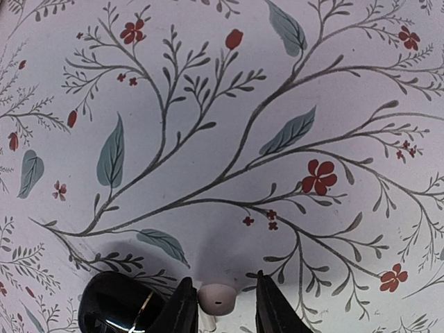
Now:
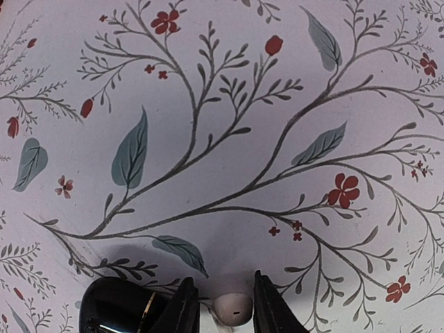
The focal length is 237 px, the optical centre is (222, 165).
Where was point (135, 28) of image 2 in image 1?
[107, 41]
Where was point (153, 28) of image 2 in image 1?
[122, 39]
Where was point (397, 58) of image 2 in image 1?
[370, 35]
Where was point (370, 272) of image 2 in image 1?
[358, 260]
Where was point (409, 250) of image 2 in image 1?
[402, 236]
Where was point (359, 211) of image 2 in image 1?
[338, 197]
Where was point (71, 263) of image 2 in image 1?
[70, 260]
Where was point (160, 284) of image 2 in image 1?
[148, 275]
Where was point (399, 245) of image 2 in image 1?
[390, 232]
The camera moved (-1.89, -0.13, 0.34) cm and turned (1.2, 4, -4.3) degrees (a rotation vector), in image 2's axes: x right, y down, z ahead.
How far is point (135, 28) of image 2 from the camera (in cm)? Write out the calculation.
Match in image 1: (107, 41)
Lens distortion: too large to triangulate
Estimated depth ≈ 8.8 cm
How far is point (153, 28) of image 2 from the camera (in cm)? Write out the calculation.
Match in image 1: (122, 39)
Lens distortion: too large to triangulate
Estimated depth ≈ 8.8 cm
